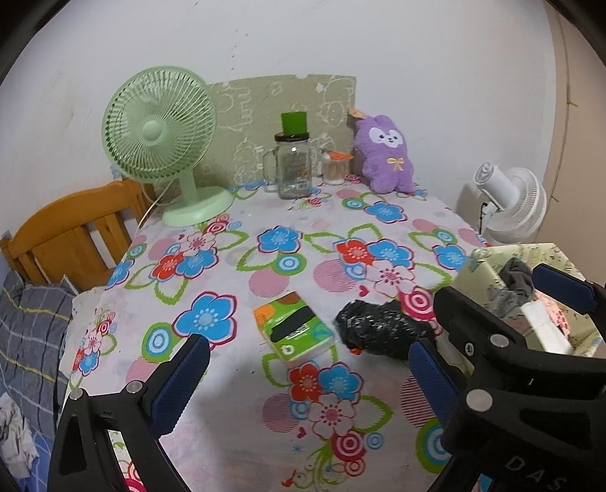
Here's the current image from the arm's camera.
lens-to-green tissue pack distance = 22 centimetres
